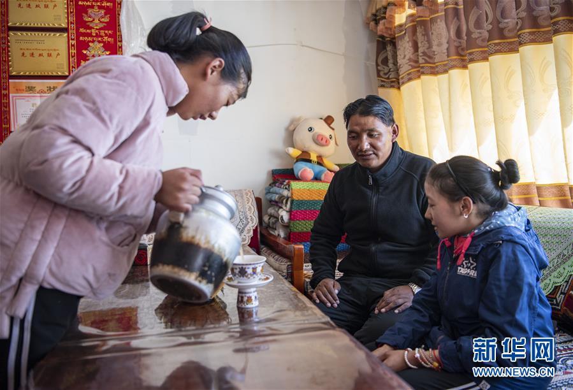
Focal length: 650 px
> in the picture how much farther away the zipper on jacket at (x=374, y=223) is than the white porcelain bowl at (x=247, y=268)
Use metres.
0.60 m
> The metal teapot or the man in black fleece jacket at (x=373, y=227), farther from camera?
the man in black fleece jacket
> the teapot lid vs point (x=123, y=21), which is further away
point (x=123, y=21)
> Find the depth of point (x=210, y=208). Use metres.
1.34 m
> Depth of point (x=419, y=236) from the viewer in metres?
2.23 m
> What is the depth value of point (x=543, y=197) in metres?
2.44 m
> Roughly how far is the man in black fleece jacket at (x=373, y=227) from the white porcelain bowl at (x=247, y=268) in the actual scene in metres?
0.73 m
